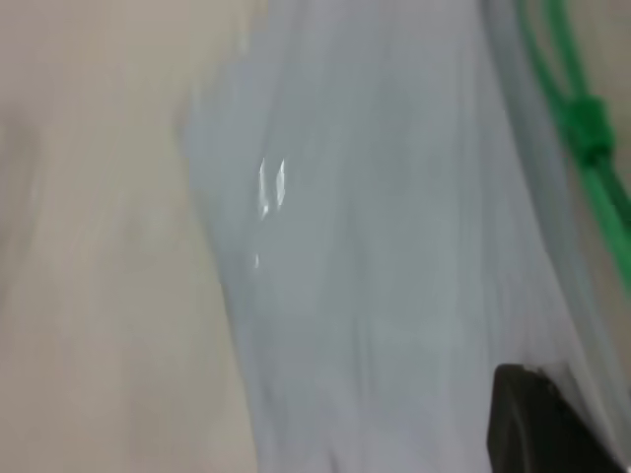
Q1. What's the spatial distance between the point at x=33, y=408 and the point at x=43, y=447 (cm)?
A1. 3.8 centimetres

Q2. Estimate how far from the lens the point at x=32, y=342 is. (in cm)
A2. 50.5 centimetres

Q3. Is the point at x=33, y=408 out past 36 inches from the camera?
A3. nope

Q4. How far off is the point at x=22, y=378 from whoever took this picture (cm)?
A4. 50.9 centimetres

